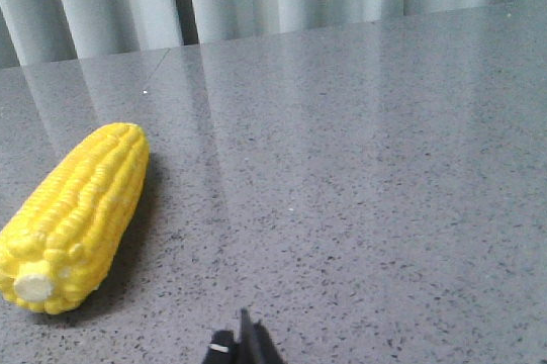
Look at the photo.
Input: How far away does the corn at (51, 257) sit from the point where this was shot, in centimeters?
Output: 20.6cm.
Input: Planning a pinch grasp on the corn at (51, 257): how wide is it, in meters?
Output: 0.049m.
